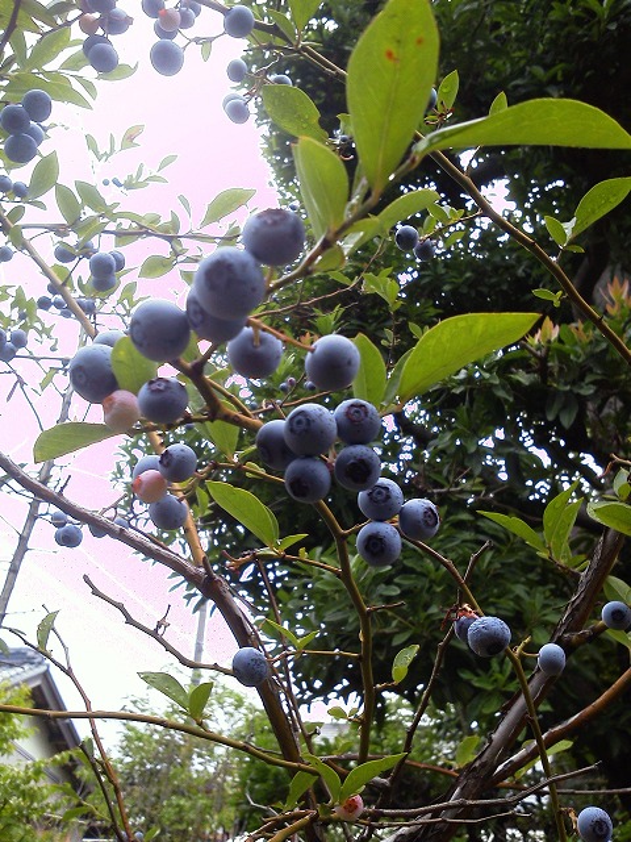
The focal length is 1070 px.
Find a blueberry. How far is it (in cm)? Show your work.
Position in the image: (229, 283)
Edge pixels: (217, 249), (242, 317)
Apparent size = √((242 - 217)² + (317 - 249)²) = 72 px
Physical size ≈ 1.6 cm
Depth = focal length × physical size / apparent size = 1070 × 1.6 / 72 = 23.8 cm
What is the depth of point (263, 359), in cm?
26.4
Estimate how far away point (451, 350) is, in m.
0.285
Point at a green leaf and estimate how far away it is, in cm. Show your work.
Position in the image: (459, 346)
Edge pixels: (398, 386), (537, 313)
Apparent size = √((537 - 398)² + (386 - 313)²) = 157 px
Physical size ≈ 4.1 cm
Depth = focal length × physical size / apparent size = 1070 × 4.1 / 157 = 27.9 cm
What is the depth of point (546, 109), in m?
0.235
